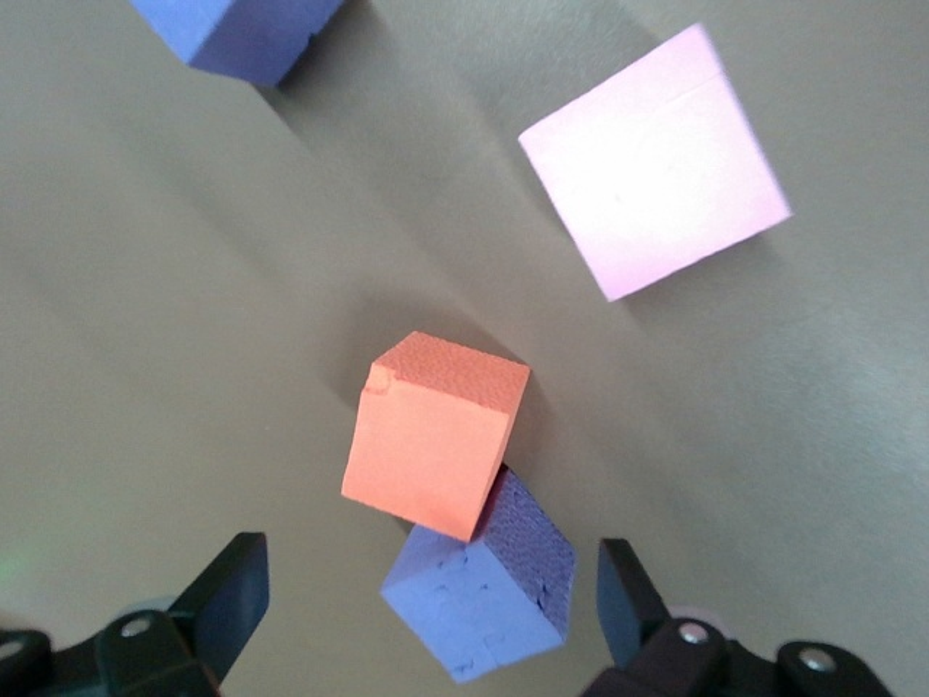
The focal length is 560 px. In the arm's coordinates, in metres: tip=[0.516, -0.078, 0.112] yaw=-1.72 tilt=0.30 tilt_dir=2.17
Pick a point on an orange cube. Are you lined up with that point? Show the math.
Orange cube: pixel (440, 400)
Going straight down, the gripper lands at: (477, 468)
Error right in the picture ≈ -0.014 m
Error up in the picture ≈ 0.028 m
Picture right, in the arm's axes = (cos(yaw), sin(yaw)) = (cos(-1.72), sin(-1.72)) = (-0.149, -0.989)
Picture up, in the arm's axes = (-sin(yaw), cos(yaw)) = (0.989, -0.149)
Move = error right × picture right + error up × picture up = -0.014 × (-0.149, -0.989) + 0.028 × (0.989, -0.149) = (0.030, 0.010) m
New position = tip + move = (0.516, -0.078) + (0.030, 0.010) = (0.546, -0.068) m
Length of the move = √(0.030² + 0.010²) = 0.032 m
Lined up (within 0.02 m)? 0.032 ≥ 0.02, so no
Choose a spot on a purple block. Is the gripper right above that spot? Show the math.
Purple block: pixel (485, 601)
Going straight down, the gripper lands at: (477, 468)
Error right in the picture ≈ 0.002 m
Error up in the picture ≈ -0.063 m
Picture right, in the arm's axes = (cos(yaw), sin(yaw)) = (cos(-1.72), sin(-1.72)) = (-0.149, -0.989)
Picture up, in the arm's axes = (-sin(yaw), cos(yaw)) = (0.989, -0.149)
Move = error right × picture right + error up × picture up = 0.002 × (-0.149, -0.989) + (-0.063) × (0.989, -0.149) = (-0.063, 0.007) m
New position = tip + move = (0.516, -0.078) + (-0.063, 0.007) = (0.453, -0.071) m
Length of the move = √((-0.063)² + 0.007²) = 0.063 m
Lined up (within 0.02 m)? 0.063 ≥ 0.02, so no
